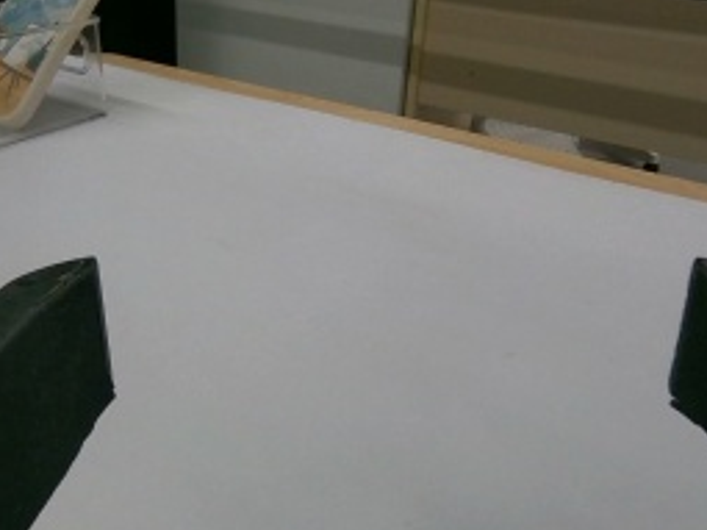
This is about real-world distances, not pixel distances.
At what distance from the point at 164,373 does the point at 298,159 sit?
222 mm

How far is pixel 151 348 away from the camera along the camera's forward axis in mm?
238

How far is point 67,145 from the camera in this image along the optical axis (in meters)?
0.412

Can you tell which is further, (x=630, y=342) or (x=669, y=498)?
(x=630, y=342)

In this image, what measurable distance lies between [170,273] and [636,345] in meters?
0.210

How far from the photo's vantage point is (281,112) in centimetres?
49.9

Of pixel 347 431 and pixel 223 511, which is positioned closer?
pixel 223 511

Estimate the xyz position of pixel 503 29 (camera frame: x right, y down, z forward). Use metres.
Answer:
(0.350, -0.554, 1.401)

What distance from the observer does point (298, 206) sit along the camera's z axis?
13.83 inches

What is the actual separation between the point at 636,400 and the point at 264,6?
161.5cm

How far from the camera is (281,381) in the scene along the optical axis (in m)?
0.228

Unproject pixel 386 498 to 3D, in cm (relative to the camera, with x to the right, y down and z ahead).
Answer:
(1.0, 7.1, 18.8)

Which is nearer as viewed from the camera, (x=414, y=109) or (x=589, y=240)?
(x=589, y=240)

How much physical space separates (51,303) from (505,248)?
0.278 m

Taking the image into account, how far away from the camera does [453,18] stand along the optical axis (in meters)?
1.441

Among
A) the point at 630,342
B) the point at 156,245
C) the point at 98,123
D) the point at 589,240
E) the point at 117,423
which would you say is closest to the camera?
the point at 117,423

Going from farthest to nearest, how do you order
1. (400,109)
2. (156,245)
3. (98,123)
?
(400,109) → (98,123) → (156,245)

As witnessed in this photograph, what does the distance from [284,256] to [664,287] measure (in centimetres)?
18.9

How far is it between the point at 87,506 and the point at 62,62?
355 mm

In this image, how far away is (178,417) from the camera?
0.208 m

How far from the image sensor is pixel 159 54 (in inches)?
60.45

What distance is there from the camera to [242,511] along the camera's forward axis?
0.589ft

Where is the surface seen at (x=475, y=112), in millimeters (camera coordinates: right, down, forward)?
(310, -390, 1534)
